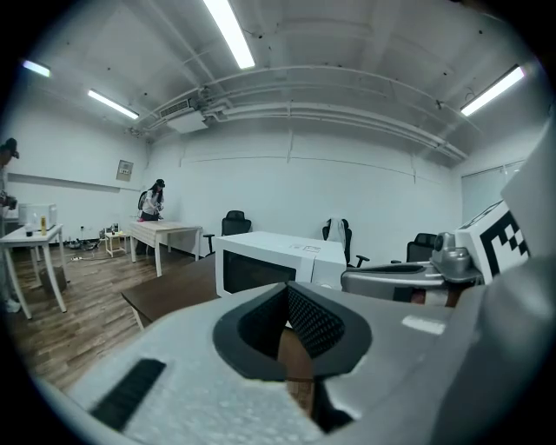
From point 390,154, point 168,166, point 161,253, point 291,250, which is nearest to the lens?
point 291,250

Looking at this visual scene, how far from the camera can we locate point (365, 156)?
1932mm

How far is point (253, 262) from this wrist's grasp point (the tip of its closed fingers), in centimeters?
29.8

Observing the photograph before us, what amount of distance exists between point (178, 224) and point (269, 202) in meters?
1.742

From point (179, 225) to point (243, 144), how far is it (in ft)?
6.341

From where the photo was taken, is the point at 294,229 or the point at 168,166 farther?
the point at 168,166

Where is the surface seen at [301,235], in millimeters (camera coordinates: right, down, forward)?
(342, 242, 2126)

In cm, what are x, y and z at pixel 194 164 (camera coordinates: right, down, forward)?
(-192.4, -123.6, 246.3)

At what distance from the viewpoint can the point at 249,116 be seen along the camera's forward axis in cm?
180.9

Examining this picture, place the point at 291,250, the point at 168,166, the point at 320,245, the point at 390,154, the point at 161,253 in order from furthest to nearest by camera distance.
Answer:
the point at 168,166
the point at 161,253
the point at 390,154
the point at 320,245
the point at 291,250

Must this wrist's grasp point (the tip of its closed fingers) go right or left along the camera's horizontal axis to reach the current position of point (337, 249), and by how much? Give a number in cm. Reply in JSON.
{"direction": "right", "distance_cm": 19.0}

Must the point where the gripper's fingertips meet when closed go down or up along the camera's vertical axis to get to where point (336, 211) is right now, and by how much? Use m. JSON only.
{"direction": "up", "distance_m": 0.196}

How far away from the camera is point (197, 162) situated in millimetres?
2448

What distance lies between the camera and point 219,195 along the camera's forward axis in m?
2.357

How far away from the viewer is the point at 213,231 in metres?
2.389

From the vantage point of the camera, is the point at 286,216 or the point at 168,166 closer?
the point at 286,216

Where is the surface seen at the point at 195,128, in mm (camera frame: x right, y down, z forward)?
(-1830, -1985, 2174)

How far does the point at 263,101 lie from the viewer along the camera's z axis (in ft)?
6.191

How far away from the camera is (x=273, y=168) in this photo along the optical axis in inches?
86.11

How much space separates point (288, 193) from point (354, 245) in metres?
1.408

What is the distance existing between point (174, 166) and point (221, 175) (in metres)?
1.575

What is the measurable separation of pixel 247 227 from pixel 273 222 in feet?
1.441

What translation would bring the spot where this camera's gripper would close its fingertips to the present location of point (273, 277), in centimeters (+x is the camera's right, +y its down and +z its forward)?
(-3.1, 11.2, 24.8)

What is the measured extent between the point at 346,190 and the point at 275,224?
130.2cm

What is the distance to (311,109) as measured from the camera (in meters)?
1.613

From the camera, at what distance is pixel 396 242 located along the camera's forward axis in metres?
1.859
